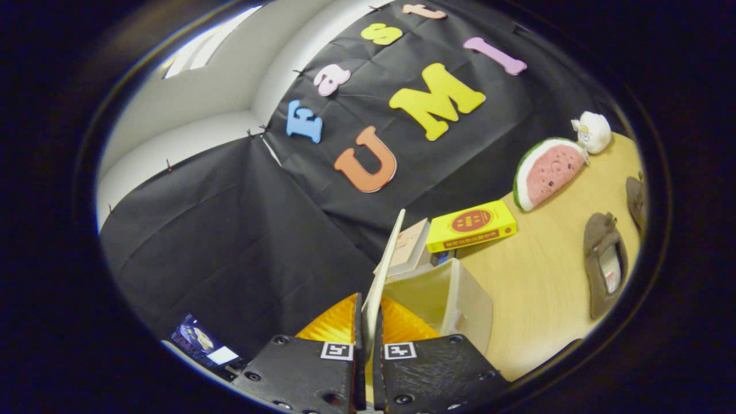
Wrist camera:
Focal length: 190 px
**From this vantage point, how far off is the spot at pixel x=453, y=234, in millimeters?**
497 mm

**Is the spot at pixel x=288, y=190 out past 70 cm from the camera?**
yes

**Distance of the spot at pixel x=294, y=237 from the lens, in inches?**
39.7 in

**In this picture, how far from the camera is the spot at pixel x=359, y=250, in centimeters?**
116.4 cm

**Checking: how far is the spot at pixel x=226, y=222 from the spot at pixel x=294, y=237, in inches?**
17.3 in

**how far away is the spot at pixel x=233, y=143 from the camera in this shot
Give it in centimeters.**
100.6 cm

